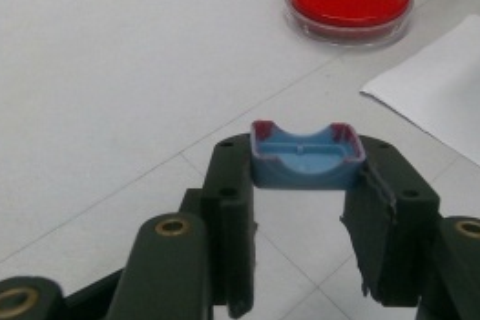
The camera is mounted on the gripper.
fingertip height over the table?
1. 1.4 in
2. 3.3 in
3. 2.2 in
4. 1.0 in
3. 2.2 in
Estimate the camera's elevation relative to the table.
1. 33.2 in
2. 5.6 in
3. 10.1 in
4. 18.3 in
2. 5.6 in
